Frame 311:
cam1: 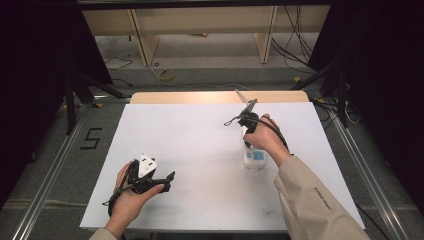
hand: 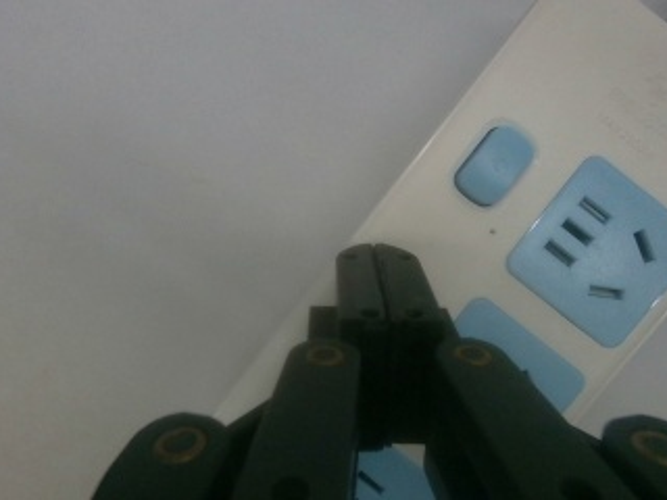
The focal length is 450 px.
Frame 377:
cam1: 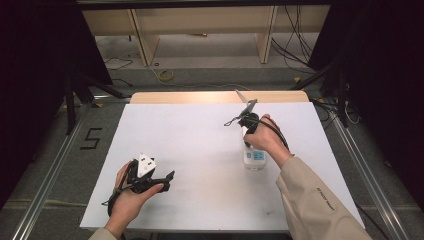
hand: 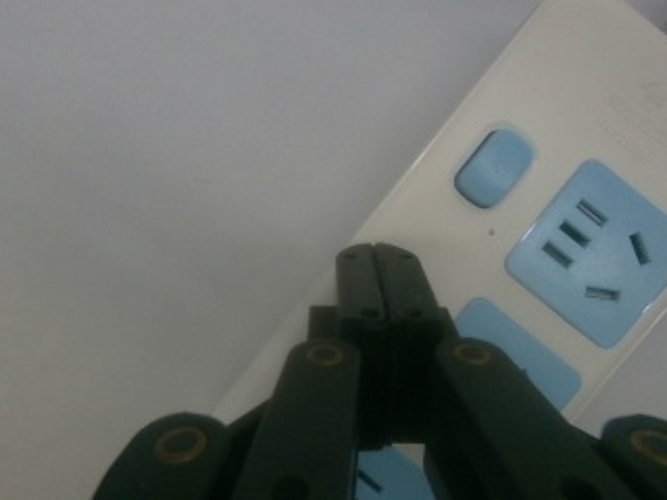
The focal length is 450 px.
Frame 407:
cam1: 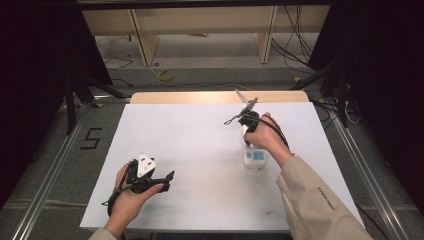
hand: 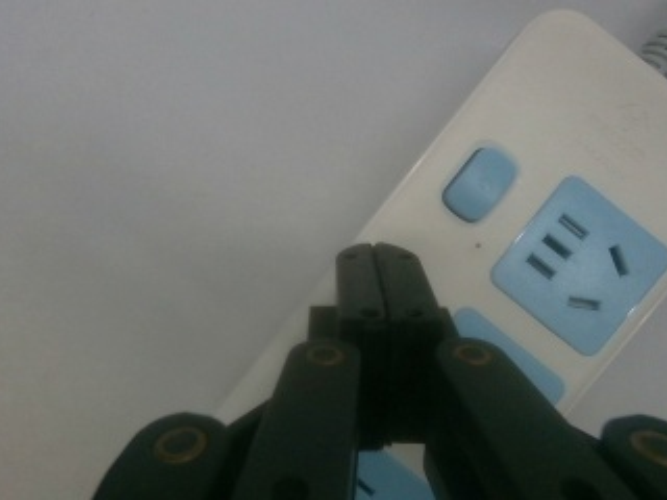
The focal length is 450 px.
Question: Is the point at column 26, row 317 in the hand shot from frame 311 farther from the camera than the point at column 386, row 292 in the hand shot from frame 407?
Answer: Yes

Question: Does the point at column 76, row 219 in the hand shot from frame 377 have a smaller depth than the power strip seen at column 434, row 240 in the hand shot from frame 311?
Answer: No

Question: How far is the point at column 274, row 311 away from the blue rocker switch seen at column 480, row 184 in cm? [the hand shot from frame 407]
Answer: 7.5 centimeters

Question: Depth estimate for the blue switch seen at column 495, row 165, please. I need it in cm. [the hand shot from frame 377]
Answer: 10.8 centimeters

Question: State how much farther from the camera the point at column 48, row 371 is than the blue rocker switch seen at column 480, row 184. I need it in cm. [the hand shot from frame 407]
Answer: 3.5 centimeters

